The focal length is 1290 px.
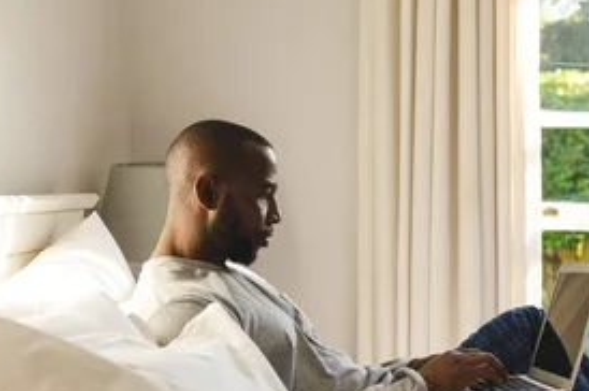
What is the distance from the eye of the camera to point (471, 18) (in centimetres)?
383

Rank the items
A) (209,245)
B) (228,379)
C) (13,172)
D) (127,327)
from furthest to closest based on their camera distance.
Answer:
(13,172)
(209,245)
(127,327)
(228,379)

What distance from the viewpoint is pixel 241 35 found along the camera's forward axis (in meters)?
4.01

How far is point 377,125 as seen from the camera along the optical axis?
388 centimetres

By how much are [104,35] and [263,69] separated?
49cm

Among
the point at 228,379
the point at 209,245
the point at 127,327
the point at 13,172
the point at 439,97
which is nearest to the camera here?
the point at 228,379

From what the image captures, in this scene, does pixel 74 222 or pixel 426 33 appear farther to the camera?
pixel 426 33

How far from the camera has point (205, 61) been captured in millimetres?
4022

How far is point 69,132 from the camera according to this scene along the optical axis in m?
3.52

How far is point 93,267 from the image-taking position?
8.16ft

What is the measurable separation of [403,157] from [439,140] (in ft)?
0.40

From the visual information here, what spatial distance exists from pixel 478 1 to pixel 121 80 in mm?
1112

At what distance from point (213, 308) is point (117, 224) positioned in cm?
172

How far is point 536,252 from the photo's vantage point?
3857 mm

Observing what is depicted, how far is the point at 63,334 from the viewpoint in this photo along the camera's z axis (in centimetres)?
165

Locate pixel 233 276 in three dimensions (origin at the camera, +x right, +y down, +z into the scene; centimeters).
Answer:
(-11, 14, 232)

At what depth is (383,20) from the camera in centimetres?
388

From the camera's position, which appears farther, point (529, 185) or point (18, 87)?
point (529, 185)

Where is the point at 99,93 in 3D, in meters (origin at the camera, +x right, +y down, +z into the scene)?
(-0.56, -0.30, 3.81)

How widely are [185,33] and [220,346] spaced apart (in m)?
2.47

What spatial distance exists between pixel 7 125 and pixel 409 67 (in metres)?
1.32

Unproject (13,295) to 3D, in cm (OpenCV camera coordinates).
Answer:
(-43, 16, 203)

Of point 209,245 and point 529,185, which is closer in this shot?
point 209,245
